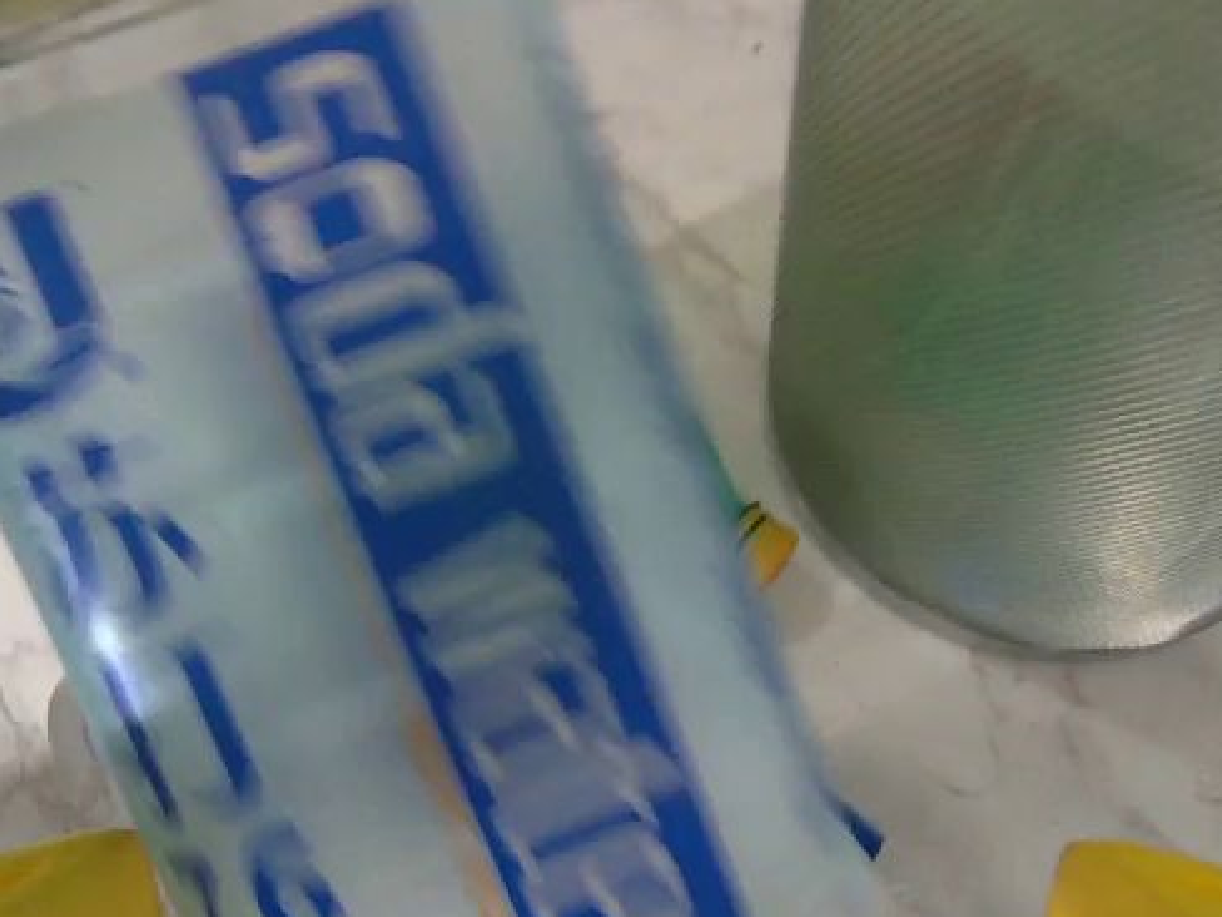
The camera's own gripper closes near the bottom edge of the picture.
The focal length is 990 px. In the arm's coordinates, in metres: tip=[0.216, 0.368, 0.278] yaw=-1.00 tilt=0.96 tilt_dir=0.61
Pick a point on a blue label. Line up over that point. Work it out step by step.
Blue label: at (424, 527)
Going straight down, the gripper lands at: (604, 890)
Gap right in the image ≈ -0.010 m
Gap up in the image ≈ 0.017 m
Image right, in the arm's axes = (cos(yaw), sin(yaw)) = (cos(-1.00), sin(-1.00)) = (0.540, -0.841)
Image up, in the arm's axes = (-sin(yaw), cos(yaw)) = (0.841, 0.540)
Move = gap right × image right + gap up × image up = -0.010 × (0.540, -0.841) + 0.017 × (0.841, 0.540) = (0.009, 0.018) m
New position = tip + move = (0.216, 0.368) + (0.009, 0.018) = (0.225, 0.386) m
Distance to move = √(0.009² + 0.018²) = 0.02012 m
Lined up to begin with (within 0.02 m)? 0.02012 ≥ 0.02, so no
